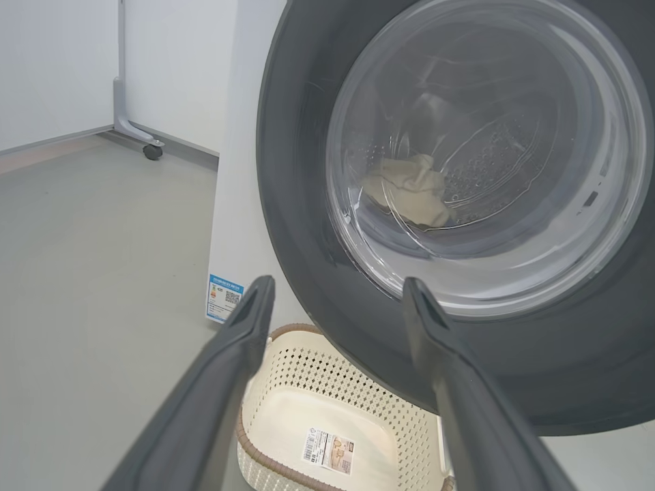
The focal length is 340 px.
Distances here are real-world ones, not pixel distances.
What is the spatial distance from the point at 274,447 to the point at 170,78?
1078mm

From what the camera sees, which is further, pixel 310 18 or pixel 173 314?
pixel 173 314

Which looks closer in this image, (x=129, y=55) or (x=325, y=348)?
(x=325, y=348)

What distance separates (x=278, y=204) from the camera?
458 mm

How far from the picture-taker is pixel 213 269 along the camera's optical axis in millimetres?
599

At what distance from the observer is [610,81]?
1.082 feet

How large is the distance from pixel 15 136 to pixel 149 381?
794mm

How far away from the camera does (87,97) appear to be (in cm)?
100.5

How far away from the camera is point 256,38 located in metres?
0.398

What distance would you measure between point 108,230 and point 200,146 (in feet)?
1.451

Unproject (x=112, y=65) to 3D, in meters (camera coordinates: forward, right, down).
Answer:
(1.030, -0.677, -0.569)

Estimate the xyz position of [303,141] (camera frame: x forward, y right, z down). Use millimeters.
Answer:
(419, -31, -131)

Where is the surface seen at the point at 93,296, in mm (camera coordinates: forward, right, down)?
(684, -478, 105)

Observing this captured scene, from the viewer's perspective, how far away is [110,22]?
958 mm

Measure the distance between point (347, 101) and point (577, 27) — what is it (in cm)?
25.0

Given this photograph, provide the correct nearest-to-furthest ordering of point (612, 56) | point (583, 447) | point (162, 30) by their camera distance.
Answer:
point (612, 56)
point (583, 447)
point (162, 30)

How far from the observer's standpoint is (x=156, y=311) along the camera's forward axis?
69.5 centimetres

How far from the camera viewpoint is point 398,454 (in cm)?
56.0

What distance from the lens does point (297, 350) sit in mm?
582

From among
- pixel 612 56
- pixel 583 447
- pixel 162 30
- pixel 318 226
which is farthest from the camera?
pixel 162 30

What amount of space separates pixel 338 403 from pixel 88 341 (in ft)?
1.523

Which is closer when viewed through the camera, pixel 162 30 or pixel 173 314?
pixel 173 314

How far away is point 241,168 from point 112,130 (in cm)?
103.3
